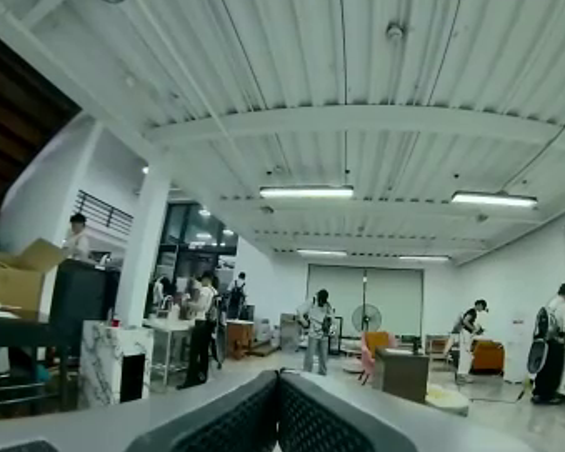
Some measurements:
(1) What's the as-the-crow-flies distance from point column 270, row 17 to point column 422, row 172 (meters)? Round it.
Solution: 2.47m.
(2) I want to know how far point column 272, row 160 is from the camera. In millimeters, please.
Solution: 3100mm.
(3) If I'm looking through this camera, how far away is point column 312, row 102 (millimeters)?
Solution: 2167mm.
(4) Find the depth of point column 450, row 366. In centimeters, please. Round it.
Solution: 479cm.
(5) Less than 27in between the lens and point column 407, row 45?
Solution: No.
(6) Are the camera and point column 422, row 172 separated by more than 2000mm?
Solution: Yes.
